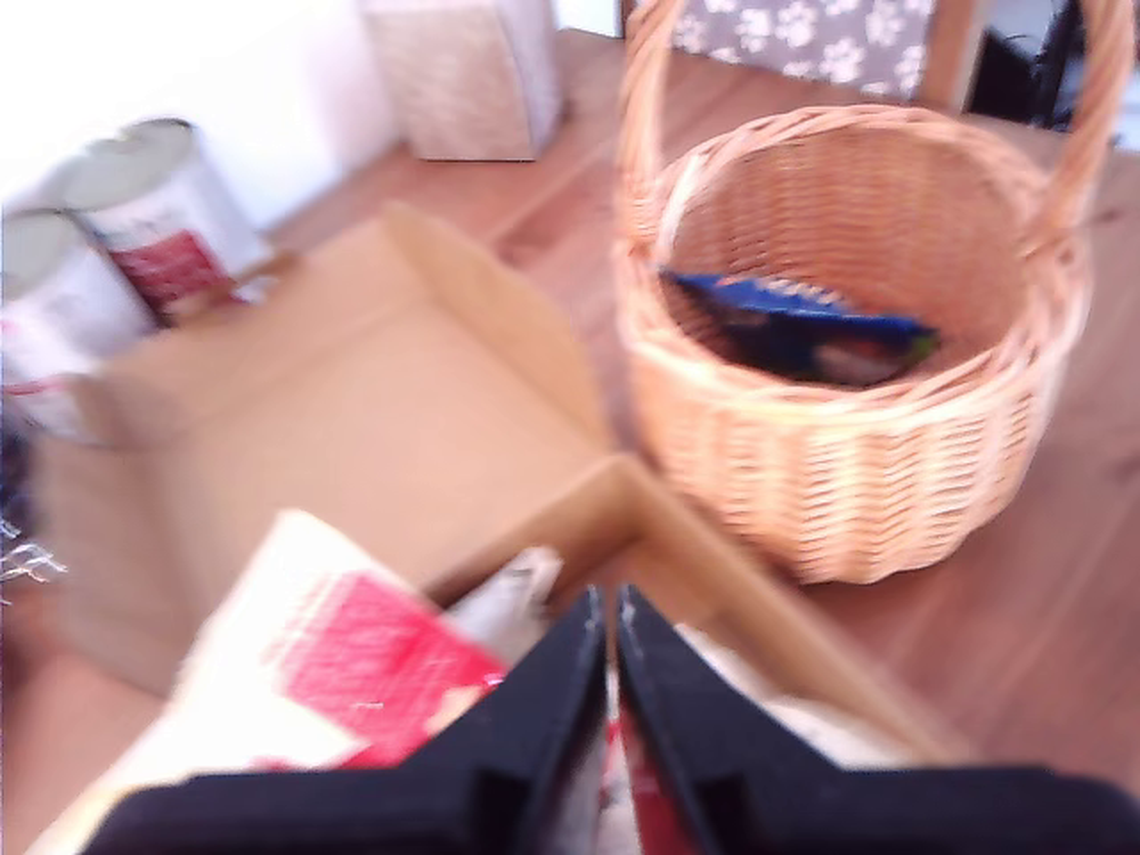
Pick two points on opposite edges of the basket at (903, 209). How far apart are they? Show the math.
Real size ≈ 22.8 cm
Edge pixels: (874, 105), (874, 579)
Size in pixels = 579 - 105 = 474 px
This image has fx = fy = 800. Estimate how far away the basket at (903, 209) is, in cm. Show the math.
Depth = focal length * real size / size in pixels = 800 * 22.8 / 474 = 38.5 cm
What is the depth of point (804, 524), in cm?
31.4
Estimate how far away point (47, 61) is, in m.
0.501
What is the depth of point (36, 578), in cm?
46.9
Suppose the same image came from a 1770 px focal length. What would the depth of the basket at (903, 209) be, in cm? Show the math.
Depth = focal length * real size / size in pixels = 1770 * 22.8 / 474 = 85.1 cm
